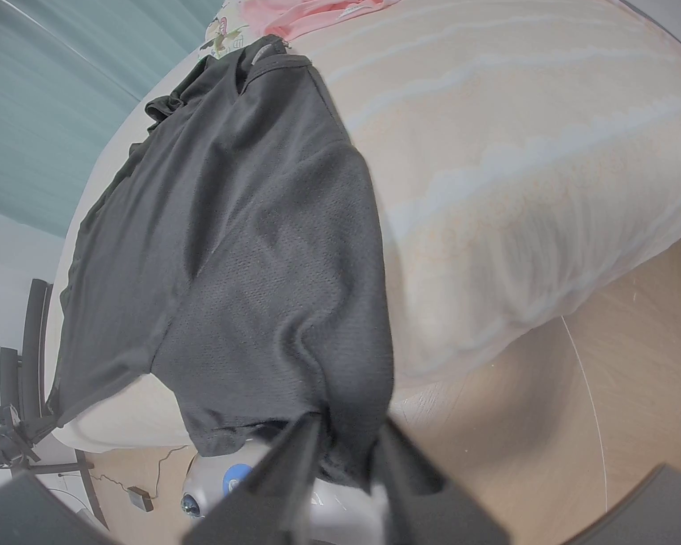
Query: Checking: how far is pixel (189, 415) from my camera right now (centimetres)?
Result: About 11.1 centimetres
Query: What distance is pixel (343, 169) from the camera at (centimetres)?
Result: About 10.7 centimetres
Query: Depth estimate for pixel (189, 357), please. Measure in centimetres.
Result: About 10.6 centimetres
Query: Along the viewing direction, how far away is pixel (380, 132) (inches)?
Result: About 4.7 inches
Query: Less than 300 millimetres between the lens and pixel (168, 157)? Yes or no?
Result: Yes
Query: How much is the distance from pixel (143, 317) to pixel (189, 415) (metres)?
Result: About 0.091 metres
